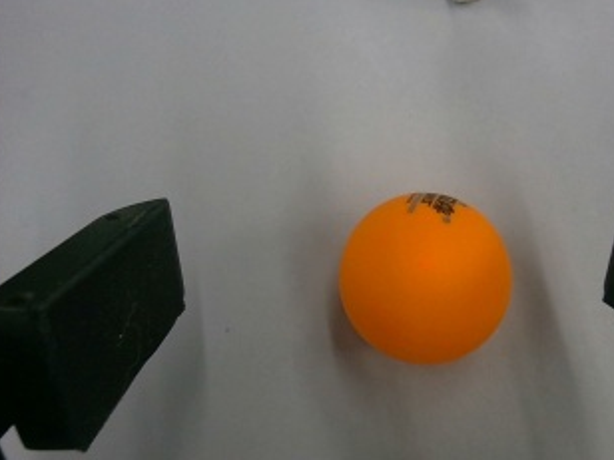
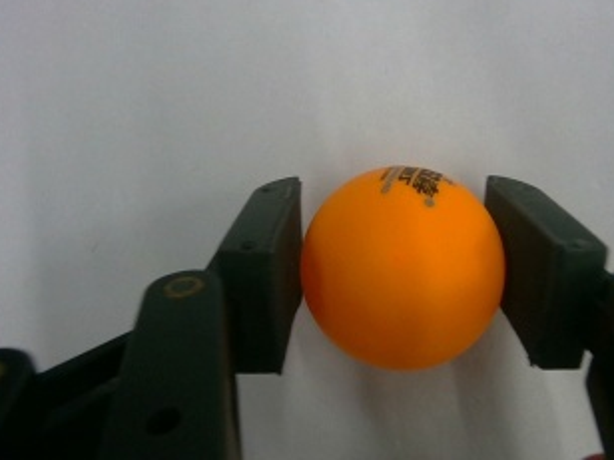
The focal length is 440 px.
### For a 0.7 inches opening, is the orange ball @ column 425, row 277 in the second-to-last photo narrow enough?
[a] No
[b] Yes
a

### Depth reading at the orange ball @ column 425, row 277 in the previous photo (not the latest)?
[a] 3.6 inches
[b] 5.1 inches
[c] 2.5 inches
a

